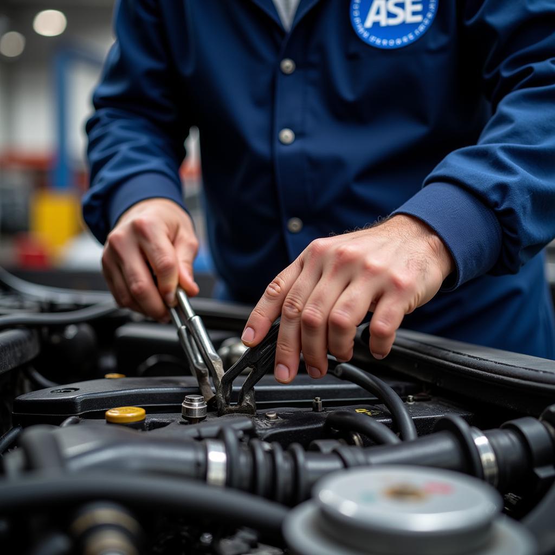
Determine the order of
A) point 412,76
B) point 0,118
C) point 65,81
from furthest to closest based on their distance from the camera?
point 0,118 → point 65,81 → point 412,76

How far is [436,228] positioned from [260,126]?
446 millimetres

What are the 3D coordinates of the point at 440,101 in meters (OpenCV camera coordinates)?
(0.24, -0.26, 0.91)

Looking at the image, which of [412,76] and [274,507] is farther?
[412,76]

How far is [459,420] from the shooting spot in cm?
43

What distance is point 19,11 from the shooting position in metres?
11.1

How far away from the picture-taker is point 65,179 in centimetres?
671

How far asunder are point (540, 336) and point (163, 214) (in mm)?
648

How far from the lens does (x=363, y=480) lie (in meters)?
0.31

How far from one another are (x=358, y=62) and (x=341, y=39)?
0.05 meters

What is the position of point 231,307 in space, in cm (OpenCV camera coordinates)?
(-7, 5, 100)

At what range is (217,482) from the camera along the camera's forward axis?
1.24ft

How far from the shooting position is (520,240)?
701mm

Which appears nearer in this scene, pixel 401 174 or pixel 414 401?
pixel 414 401

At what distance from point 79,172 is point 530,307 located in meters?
10.4

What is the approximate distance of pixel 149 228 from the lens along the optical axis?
0.83 m

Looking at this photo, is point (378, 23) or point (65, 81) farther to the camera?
point (65, 81)

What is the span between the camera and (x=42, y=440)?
1.14 feet

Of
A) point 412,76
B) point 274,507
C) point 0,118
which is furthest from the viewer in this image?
point 0,118

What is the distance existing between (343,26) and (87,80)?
1109 centimetres

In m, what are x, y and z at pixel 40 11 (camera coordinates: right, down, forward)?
(-4.22, -4.75, 11.14)

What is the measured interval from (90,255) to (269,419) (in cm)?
371

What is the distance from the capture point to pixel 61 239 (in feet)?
22.5
